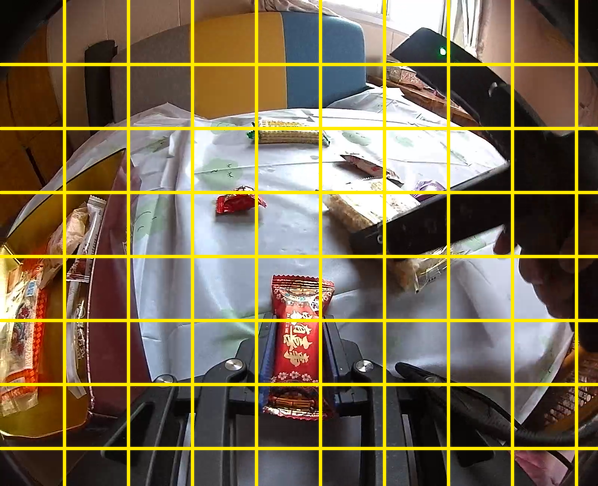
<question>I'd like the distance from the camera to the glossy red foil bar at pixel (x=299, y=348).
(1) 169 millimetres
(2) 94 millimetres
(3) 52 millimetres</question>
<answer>2</answer>
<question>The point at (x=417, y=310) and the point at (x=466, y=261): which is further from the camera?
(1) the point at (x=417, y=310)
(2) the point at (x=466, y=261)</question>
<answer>2</answer>
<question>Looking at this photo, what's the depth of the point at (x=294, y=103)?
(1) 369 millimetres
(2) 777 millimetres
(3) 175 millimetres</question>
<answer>2</answer>
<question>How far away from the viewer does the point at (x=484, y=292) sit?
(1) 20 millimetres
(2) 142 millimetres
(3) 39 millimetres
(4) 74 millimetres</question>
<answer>2</answer>
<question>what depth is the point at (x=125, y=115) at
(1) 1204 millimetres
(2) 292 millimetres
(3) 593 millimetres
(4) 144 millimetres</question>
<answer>3</answer>
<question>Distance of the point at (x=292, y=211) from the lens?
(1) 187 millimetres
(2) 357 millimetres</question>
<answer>1</answer>
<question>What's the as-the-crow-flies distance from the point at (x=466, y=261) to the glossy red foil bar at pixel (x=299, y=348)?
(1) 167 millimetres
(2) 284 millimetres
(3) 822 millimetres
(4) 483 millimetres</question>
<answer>1</answer>
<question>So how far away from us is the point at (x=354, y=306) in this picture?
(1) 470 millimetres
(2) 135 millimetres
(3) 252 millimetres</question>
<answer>2</answer>
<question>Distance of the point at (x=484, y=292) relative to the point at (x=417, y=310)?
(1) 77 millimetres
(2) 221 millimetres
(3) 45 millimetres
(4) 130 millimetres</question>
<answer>1</answer>
